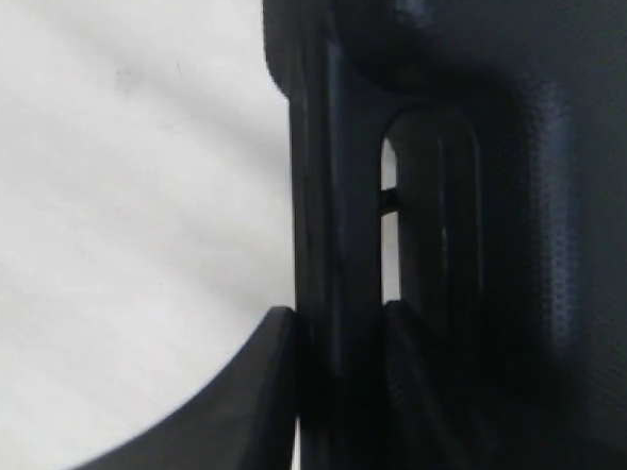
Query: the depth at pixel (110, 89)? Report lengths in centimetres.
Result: 30.2
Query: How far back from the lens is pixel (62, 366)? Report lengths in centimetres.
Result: 32.0
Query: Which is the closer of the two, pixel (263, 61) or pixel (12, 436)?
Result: pixel (263, 61)
